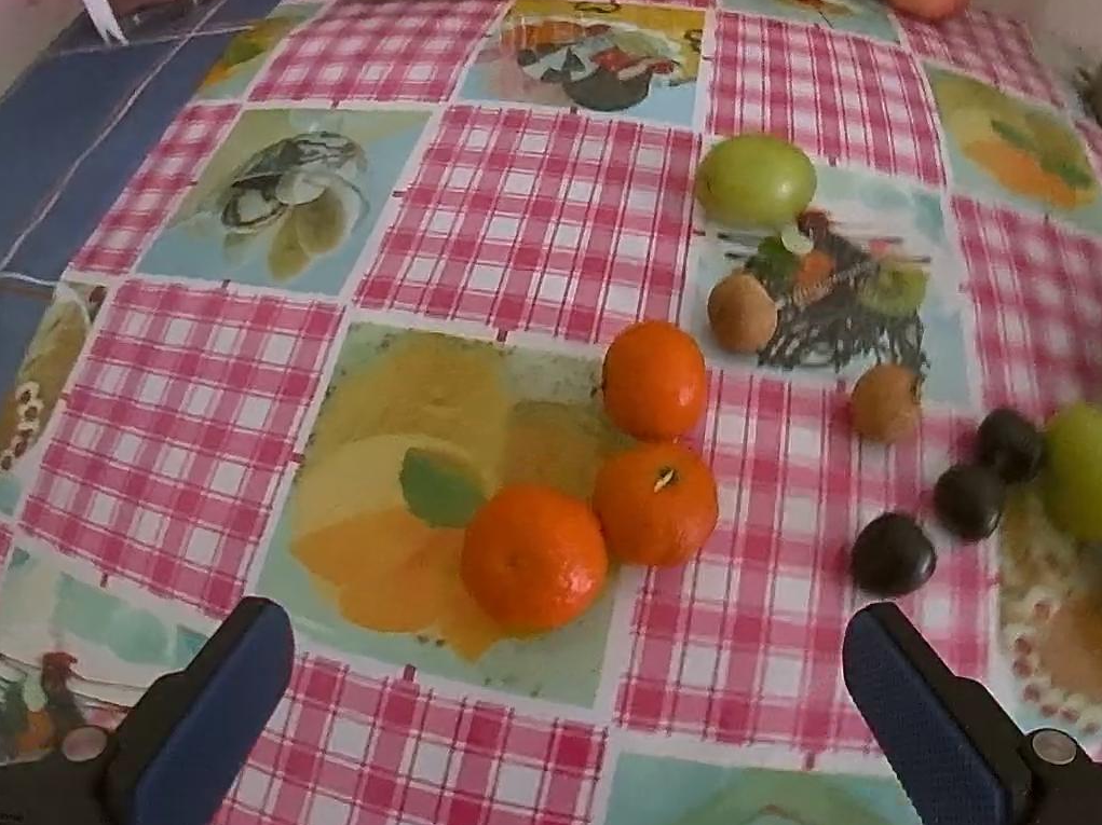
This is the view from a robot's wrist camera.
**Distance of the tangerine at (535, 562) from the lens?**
16.8 cm

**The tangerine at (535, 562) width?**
3.9 cm

